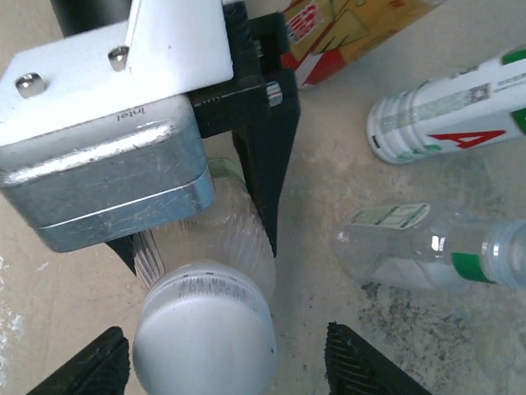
How far to go forward till I'm level with the white-labelled bottle seen at <417, 246>?
0.152 m
What's the depth to the white cap seen at <205, 344>?
0.094 m
Move the end effector until it points at the white cap seen at <205, 344> — how far in each direction, sideways and vertical?
left 0.005 m, up 0.002 m
